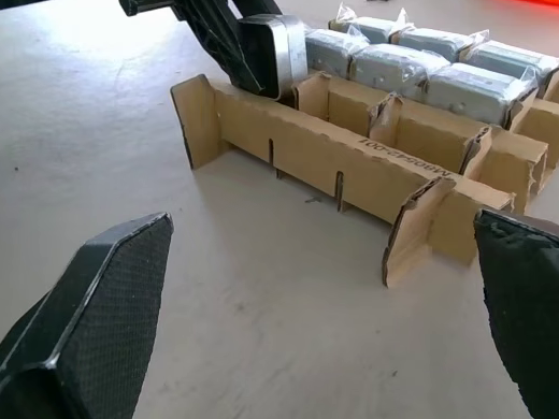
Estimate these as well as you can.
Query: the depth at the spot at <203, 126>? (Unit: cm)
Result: 24.2 cm
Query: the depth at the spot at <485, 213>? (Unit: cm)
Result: 9.6 cm
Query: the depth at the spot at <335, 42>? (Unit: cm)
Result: 25.7 cm
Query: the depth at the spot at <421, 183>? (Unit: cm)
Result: 17.2 cm
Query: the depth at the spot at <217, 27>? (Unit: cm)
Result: 22.2 cm
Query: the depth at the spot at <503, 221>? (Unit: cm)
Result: 8.8 cm
